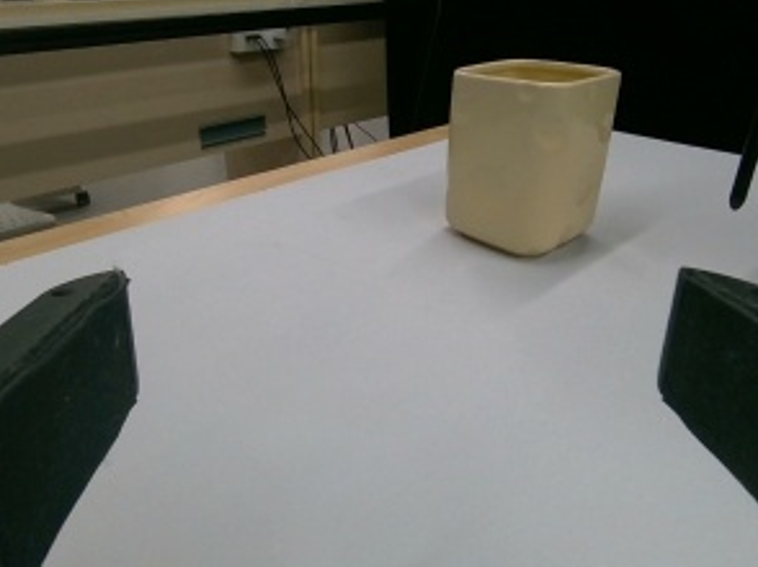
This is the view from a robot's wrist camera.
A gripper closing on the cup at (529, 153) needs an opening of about 10cm.
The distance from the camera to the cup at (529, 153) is 32cm.
